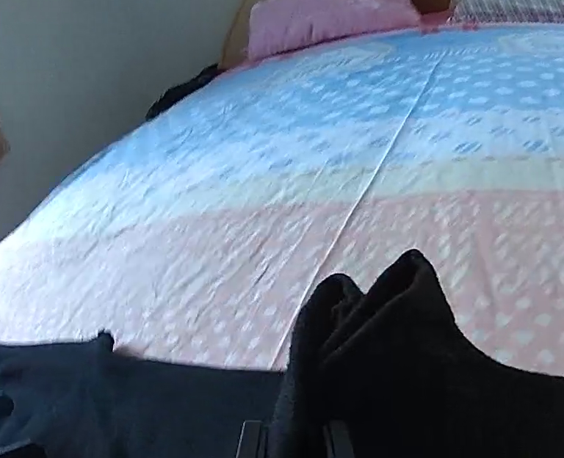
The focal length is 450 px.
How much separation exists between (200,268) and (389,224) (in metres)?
0.17

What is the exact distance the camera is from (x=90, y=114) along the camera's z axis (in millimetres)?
1915

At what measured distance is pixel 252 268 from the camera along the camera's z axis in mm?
382

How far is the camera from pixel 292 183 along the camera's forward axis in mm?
504

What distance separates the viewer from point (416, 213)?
37.4cm

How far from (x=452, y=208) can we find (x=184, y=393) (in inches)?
10.18

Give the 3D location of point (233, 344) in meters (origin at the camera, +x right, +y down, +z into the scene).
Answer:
(-0.034, 0.079, 0.303)

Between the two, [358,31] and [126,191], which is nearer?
[126,191]

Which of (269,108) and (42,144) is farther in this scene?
(42,144)

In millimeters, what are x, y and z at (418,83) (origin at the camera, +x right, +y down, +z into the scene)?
(236, -265, 743)

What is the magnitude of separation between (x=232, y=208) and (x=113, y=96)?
185.2 centimetres

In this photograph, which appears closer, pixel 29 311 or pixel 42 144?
pixel 29 311

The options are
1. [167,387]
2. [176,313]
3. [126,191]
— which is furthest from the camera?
[126,191]

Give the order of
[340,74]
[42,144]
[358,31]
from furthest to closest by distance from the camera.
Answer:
1. [42,144]
2. [358,31]
3. [340,74]

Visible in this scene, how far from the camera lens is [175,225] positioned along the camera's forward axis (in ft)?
1.67

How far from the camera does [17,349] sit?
36.5 centimetres

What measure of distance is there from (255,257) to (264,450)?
0.30m

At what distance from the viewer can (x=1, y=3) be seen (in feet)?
4.80

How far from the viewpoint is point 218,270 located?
397 mm

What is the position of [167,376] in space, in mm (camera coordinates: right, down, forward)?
(-75, 94, 276)

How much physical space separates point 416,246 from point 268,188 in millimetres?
217

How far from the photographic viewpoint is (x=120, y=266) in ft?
1.55

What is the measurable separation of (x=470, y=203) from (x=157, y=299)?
28.7 cm
